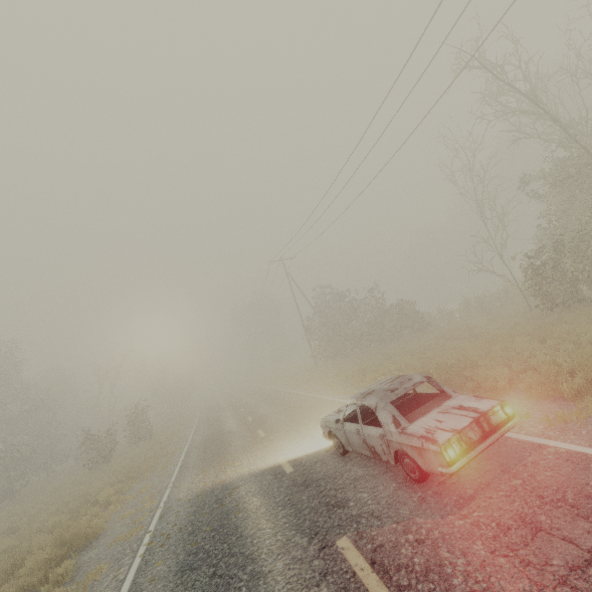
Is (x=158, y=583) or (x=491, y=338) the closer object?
(x=158, y=583)

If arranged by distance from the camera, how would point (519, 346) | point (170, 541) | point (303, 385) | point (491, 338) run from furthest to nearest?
point (303, 385) → point (491, 338) → point (519, 346) → point (170, 541)

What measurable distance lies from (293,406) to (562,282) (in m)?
13.8

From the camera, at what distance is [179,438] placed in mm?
23273

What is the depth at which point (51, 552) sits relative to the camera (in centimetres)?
837

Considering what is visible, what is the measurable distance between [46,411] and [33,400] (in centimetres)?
155

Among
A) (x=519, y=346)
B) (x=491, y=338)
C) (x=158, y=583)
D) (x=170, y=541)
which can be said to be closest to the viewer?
(x=158, y=583)

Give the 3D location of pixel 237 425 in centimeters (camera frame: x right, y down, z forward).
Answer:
(-310, 700, 1743)

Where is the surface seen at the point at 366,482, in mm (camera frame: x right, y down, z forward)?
(1325, 3497, 5999)

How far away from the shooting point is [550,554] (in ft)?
10.4

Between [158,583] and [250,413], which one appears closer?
[158,583]

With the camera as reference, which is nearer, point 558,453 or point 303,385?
point 558,453

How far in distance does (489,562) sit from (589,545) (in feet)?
3.11

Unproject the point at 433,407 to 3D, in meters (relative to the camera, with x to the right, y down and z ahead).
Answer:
(2.48, 2.01, 5.72)

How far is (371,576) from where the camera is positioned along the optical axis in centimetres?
380

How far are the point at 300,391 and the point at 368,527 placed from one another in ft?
58.9

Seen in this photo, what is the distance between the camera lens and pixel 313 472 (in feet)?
24.3

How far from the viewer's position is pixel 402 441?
5.25 metres

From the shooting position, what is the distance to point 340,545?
457 centimetres

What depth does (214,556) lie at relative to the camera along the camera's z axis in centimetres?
570

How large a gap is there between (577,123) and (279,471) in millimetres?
19185

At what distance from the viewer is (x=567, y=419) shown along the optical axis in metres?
5.75
